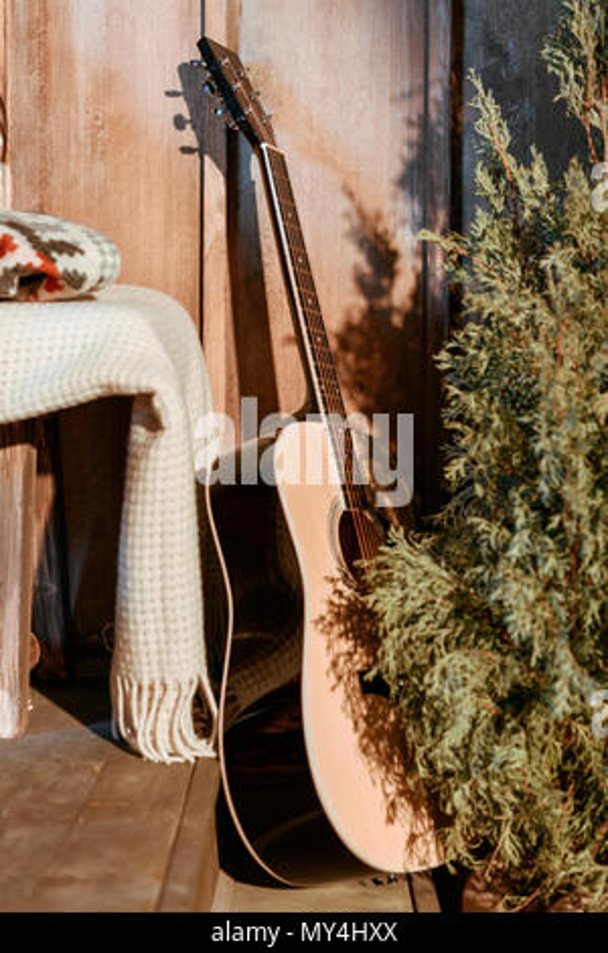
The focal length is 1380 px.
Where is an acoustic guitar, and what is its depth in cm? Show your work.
Pixel: (294, 603)
Edges: (234, 55), (331, 876)
Apparent size = √((331 − 234)² + (876 − 55)²) = 827 px
Actual size ≈ 94.9 cm
Distance from the camera = focal length × actual size ÷ apparent size = 1380 × 94.9 ÷ 827 = 158.4 cm
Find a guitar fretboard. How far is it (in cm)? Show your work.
Pixel: (311, 325)
Edges: (270, 147), (359, 507)
Apparent size = √((359 − 270)² + (507 − 147)²) = 371 px
Actual size ≈ 47.4 cm
Distance from the camera = focal length × actual size ÷ apparent size = 1380 × 47.4 ÷ 371 = 176.3 cm
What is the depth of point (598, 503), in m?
1.467
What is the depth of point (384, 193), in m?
1.969
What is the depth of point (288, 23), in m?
1.949
